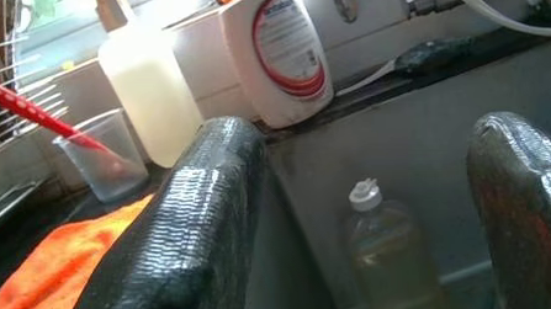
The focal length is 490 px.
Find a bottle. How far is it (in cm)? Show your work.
Position in the image: (390, 264)
Opposite edges: (357, 270), (425, 245)
Apparent span = √((425 - 357)² + (270 - 245)²) = 72 px
True span ≈ 7.1 cm
Distance = focal length × true span / apparent span = 490 × 7.1 / 72 = 48.3 cm
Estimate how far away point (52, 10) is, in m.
0.60
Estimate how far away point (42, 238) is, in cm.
44.5
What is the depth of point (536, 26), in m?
0.46
